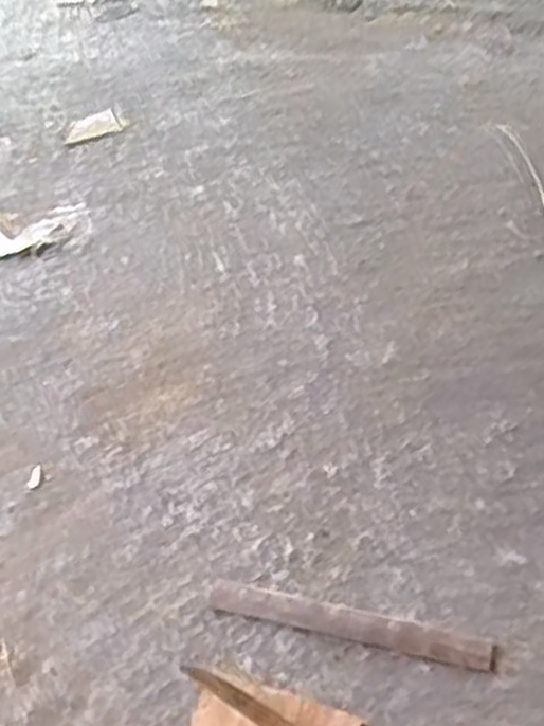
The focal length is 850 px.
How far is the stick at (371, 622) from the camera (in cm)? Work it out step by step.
Endpoints: (210, 591), (497, 659)
Physical size ~ 23.4 cm
Size in pixels = sqrt((497 - 210)**2 + (659 - 591)**2) = 295 px
Depth = focal length * physical size / size in pixels = 850 * 23.4 / 295 = 67.4 cm
